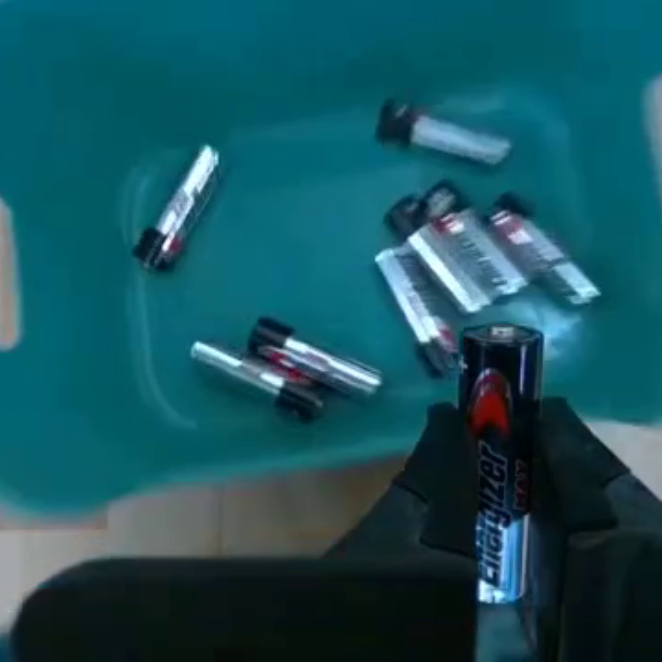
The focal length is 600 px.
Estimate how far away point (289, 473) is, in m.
0.23
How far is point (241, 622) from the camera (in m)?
0.04
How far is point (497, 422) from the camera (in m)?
0.09
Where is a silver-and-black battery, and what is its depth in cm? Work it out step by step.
Position in the image: (534, 249)
Edge pixels: (494, 202), (582, 304)
Size in the image = sqrt((582 - 494)^2 + (304 - 202)^2) = 135 px
Physical size: about 5.0 cm
Distance from the camera = focal length * physical size / size in the image = 600 * 5.0 / 135 = 22.2 cm
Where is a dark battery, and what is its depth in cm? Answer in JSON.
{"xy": [501, 385], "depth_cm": 9.5}
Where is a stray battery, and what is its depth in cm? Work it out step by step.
Position in the image: (160, 239)
Edge pixels: (147, 265), (218, 158)
Size in the image = sqrt((218 - 147)^2 + (265 - 158)^2) = 128 px
Physical size: about 5.0 cm
Distance from the camera = focal length * physical size / size in the image = 600 * 5.0 / 128 = 23.4 cm
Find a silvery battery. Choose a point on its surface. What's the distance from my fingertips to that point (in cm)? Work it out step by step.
Where the fingertips would meet: at (469, 439), depth: about 10.9 cm
Silvery battery: at (455, 219), depth: about 22.3 cm
Forward = object depth - fingertip depth = 22.3 - 10.9 = 11.4 cm
Right of the fingertips: about 0.6 cm
Down from the fingertips: about -6.2 cm
Distance = sqrt(forward^2 + right^2 + down^2) = sqrt(11.4^2 + 0.6^2 + (-6.2)^2) = 13.0 cm
